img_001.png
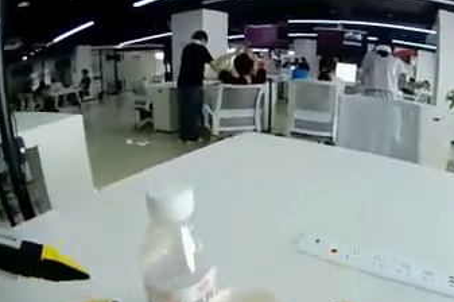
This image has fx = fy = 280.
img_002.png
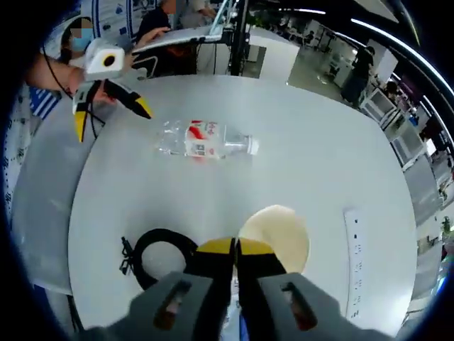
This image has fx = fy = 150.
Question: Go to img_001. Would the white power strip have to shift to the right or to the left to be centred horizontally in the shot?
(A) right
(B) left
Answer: (B)

